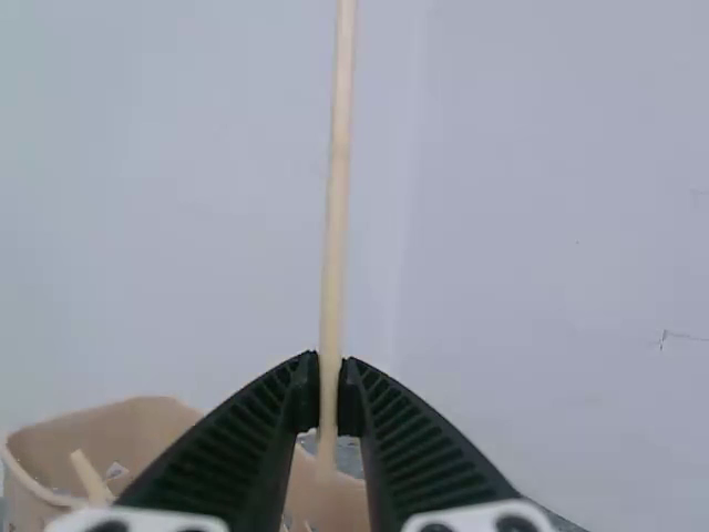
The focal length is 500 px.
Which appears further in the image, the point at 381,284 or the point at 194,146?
the point at 381,284

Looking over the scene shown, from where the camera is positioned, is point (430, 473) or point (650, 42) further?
point (650, 42)

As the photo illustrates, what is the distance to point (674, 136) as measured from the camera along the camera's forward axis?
403 millimetres

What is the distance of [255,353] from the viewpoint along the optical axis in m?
0.55

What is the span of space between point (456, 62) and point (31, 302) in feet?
1.59

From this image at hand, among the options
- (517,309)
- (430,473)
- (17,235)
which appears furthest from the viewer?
(517,309)

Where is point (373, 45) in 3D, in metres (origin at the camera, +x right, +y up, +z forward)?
(0.010, 0.248, 0.565)

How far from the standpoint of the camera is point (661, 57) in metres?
0.41

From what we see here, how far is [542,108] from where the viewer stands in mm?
490

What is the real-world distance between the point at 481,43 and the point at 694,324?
1.130ft

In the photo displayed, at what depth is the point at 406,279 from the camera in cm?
64.0

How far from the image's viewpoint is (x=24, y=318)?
16.60 inches

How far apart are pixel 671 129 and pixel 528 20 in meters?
0.18

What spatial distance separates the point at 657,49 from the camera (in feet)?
1.34

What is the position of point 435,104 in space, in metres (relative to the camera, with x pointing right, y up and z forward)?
(0.083, 0.191, 0.590)

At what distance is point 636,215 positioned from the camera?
1.411 feet

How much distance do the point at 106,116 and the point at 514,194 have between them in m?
0.39
